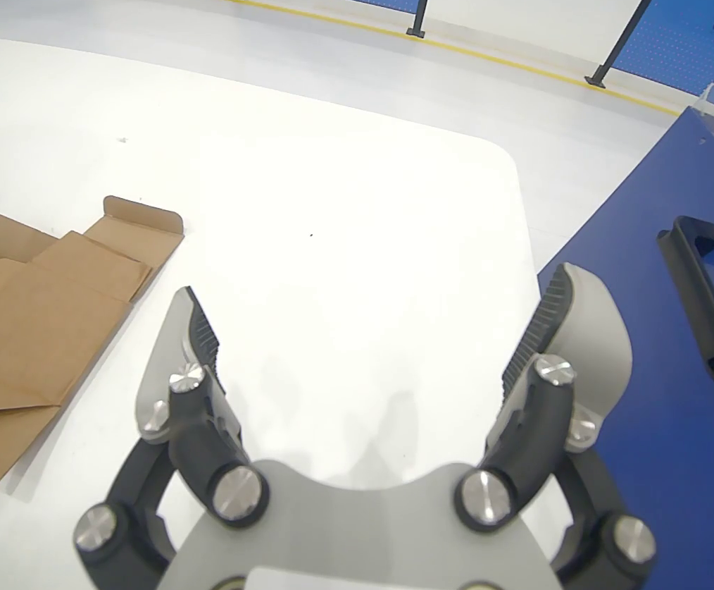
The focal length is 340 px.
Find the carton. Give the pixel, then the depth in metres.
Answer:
[16,318], 0.226 metres

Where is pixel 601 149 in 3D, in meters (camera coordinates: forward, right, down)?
(1.934, 1.487, -0.873)

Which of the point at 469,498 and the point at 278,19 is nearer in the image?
the point at 469,498

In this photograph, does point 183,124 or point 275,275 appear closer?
point 275,275

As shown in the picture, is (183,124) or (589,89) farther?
(589,89)

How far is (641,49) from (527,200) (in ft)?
6.125

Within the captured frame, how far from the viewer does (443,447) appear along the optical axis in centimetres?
24.3

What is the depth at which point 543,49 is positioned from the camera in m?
2.362

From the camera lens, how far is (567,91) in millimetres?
2317

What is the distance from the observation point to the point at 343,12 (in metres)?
2.468

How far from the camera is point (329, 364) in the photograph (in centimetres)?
26.2

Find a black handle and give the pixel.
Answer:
[712, 306]

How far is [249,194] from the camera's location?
0.345m

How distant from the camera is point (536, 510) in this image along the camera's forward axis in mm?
229

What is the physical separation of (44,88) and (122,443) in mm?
491

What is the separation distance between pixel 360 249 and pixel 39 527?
11.72 inches

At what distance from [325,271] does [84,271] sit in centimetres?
19.8

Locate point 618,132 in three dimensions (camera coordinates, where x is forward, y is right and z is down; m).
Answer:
(2.092, 1.738, -1.066)

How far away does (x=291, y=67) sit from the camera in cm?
195.4
